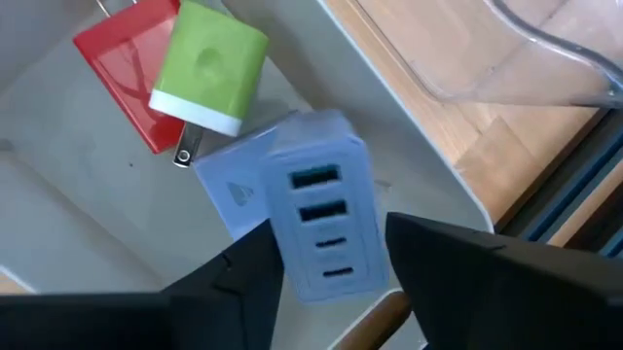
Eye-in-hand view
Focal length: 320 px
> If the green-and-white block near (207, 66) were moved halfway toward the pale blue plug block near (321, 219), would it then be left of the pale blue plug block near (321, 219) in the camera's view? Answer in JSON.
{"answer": "yes"}
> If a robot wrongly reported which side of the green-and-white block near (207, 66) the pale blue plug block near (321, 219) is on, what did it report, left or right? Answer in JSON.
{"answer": "left"}
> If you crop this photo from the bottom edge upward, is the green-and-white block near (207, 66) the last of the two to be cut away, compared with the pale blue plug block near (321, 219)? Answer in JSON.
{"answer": "yes"}
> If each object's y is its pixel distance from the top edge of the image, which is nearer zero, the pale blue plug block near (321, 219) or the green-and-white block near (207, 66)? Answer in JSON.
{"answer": "the green-and-white block"}
